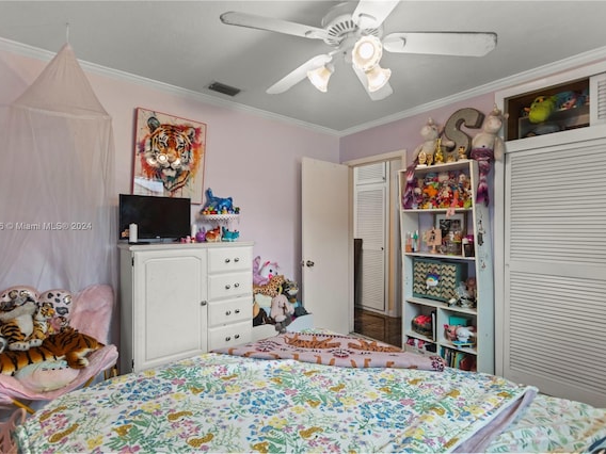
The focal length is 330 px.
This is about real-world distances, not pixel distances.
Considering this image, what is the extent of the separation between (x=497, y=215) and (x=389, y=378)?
75.3 inches

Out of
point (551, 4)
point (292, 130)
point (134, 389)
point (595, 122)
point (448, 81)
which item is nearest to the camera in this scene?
point (134, 389)

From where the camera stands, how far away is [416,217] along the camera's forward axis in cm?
336

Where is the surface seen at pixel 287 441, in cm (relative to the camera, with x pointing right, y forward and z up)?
(-5, 106, -69)

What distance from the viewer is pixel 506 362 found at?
106 inches

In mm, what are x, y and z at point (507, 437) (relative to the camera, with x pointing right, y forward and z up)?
(662, 1087, -684)

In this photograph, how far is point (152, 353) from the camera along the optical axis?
7.71 feet

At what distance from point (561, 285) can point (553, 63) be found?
5.35 feet

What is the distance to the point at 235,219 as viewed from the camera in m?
3.28

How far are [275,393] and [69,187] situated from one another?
5.89ft

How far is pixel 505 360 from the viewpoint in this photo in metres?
2.69

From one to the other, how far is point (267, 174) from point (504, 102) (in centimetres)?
225

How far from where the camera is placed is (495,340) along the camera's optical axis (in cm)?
276

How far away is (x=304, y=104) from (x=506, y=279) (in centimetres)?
240

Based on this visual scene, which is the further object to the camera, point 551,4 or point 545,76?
point 545,76

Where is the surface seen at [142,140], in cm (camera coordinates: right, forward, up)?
(-133, 271, 72)

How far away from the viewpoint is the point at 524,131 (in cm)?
276

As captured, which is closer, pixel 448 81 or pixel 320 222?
pixel 448 81

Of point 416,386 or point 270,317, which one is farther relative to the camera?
point 270,317

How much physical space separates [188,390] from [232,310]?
4.70ft

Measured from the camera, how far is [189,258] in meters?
2.55

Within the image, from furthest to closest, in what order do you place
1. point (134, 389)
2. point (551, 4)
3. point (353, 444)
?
1. point (551, 4)
2. point (134, 389)
3. point (353, 444)

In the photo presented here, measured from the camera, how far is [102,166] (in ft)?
7.07
